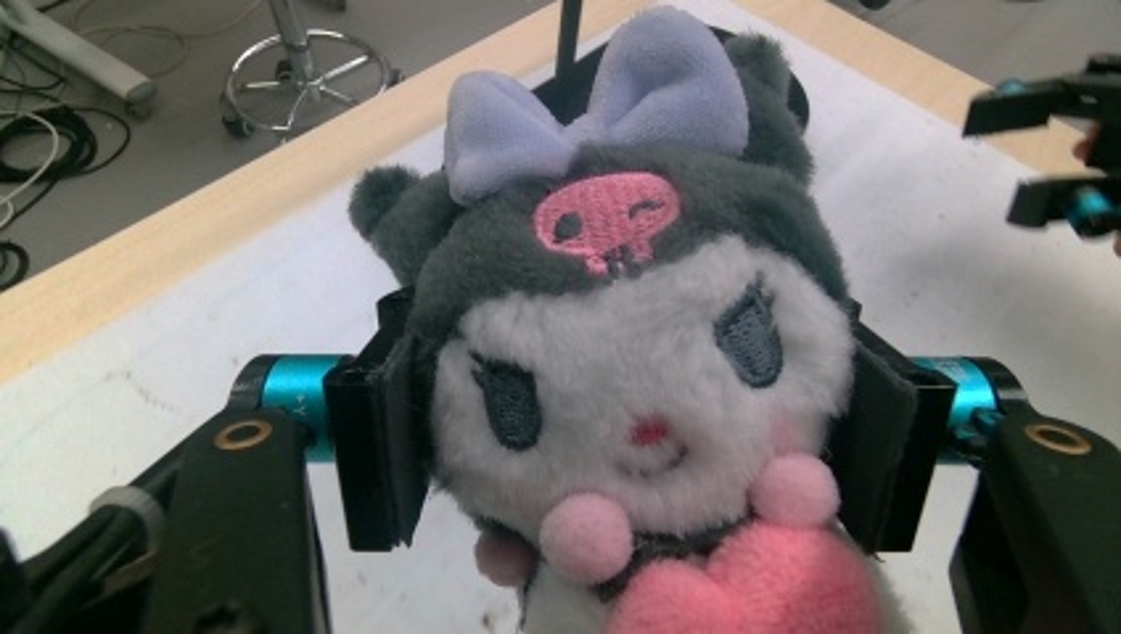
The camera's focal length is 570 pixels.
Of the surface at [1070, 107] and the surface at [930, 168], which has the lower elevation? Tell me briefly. It's the surface at [930, 168].
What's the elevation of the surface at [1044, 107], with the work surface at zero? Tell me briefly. Its height is 104 mm.
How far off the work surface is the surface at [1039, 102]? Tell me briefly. It's 106 mm up.
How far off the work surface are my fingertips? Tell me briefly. The drop is 176 mm.
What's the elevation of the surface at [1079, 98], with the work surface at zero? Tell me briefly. Its height is 111 mm.
